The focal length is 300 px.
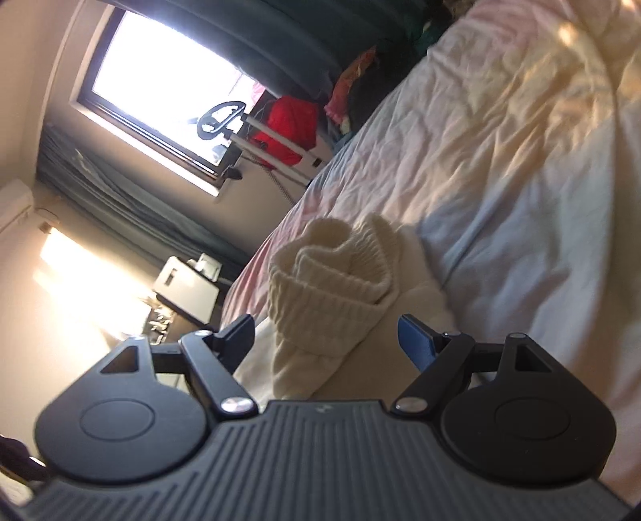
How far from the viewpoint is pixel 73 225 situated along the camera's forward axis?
1644 mm

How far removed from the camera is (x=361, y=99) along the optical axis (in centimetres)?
99.1

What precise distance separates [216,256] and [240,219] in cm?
32.5

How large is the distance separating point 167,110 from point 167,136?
7.25 inches

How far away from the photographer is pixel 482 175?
0.258 m

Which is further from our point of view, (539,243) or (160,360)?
(539,243)

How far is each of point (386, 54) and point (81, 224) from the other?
229.1 centimetres

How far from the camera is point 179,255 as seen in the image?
6.363ft

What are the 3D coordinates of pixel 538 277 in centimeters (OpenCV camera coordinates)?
(14.3, 1.8, 16.3)

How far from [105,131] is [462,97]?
2.174 meters

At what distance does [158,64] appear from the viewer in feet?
4.564

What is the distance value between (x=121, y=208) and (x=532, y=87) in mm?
2261

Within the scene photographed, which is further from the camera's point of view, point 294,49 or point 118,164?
point 118,164

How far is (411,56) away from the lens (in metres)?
0.900

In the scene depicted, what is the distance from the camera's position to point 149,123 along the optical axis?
1.644 m

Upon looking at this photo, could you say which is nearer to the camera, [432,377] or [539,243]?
[432,377]

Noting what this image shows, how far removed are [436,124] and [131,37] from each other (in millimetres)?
2037

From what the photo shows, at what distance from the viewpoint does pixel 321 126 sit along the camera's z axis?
138.6 cm

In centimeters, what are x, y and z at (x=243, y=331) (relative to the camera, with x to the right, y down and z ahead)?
(-3.5, 3.4, 11.9)

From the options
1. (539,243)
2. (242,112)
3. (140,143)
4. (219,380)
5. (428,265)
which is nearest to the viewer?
(219,380)

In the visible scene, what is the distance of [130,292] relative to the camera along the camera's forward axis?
5.632ft

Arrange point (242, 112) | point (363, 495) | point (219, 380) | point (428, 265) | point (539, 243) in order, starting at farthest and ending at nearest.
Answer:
point (242, 112) > point (428, 265) > point (539, 243) > point (219, 380) > point (363, 495)

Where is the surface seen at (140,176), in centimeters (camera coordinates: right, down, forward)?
(-128.7, -51.9, 173.8)
